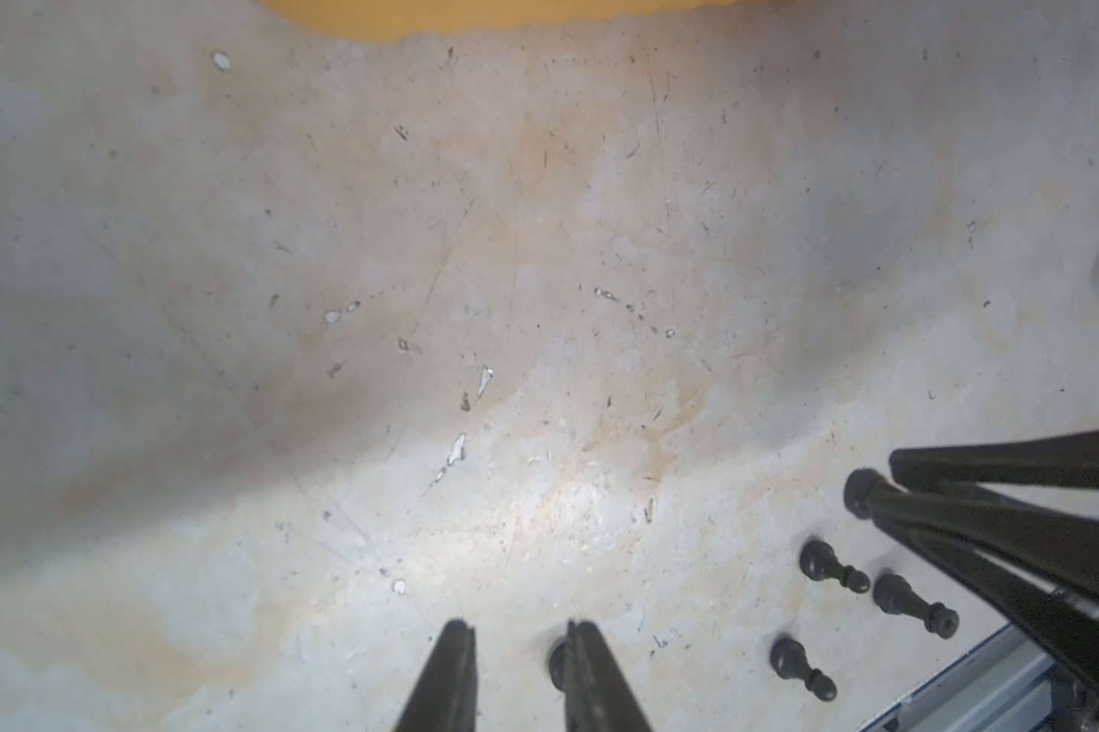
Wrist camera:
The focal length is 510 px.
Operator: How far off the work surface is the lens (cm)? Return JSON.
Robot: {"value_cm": 14.7}
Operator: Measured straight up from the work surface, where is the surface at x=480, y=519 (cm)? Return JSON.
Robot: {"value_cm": 0.0}
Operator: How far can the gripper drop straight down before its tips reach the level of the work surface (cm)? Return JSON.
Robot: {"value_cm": 6.3}
